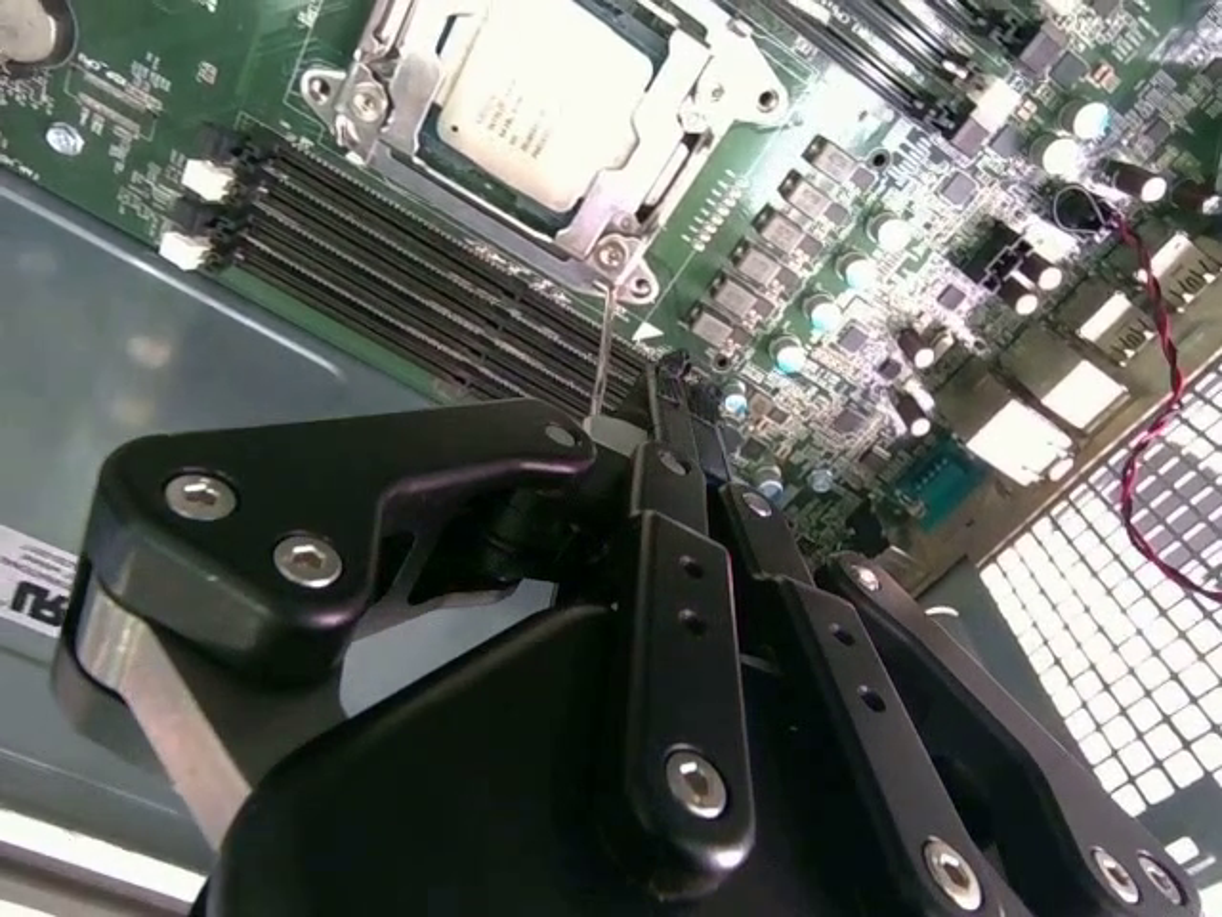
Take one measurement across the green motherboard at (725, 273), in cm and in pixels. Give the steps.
True size ~ 25.4 cm
Edge pixels: (207, 273), (1209, 273)
Size in the image = 1209 - 207 = 1002 px
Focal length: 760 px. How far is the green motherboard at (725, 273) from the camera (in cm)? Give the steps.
Distance from the camera = focal length * true size / size in the image = 760 * 25.4 / 1002 = 19.3 cm
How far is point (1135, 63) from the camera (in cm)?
17.6
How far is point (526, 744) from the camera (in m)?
0.070
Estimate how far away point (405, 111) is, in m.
0.180
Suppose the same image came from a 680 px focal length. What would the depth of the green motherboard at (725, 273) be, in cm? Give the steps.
Distance from the camera = focal length * true size / size in the image = 680 * 25.4 / 1002 = 17.2 cm
